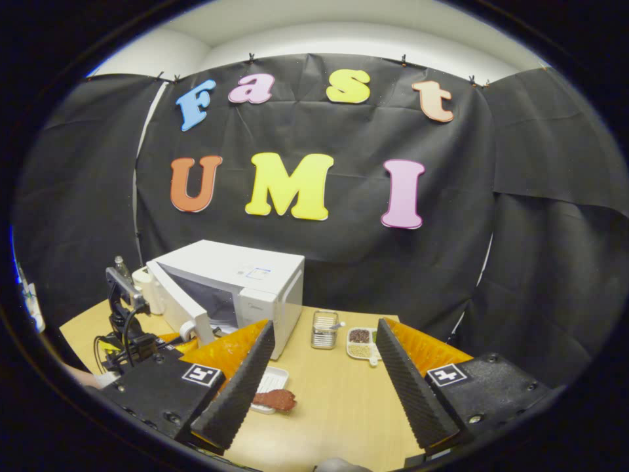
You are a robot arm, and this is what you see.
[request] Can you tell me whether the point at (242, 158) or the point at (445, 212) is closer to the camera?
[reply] The point at (445, 212) is the nearer one.
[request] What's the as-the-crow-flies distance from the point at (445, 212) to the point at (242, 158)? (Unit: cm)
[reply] Roughly 90.9 cm in a straight line.
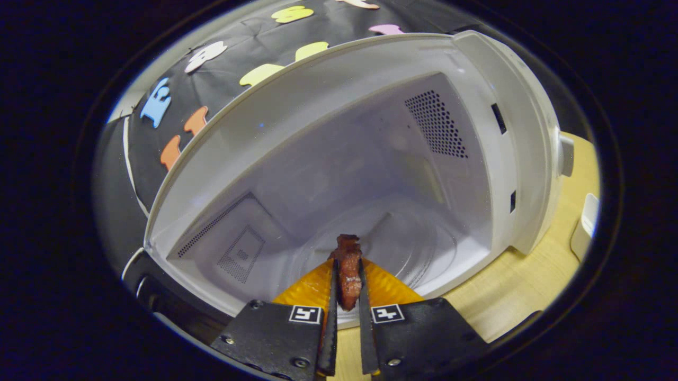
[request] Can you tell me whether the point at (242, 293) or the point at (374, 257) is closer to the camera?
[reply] The point at (242, 293) is the nearer one.
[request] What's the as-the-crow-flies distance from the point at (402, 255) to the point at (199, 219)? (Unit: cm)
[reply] Roughly 22.0 cm in a straight line.
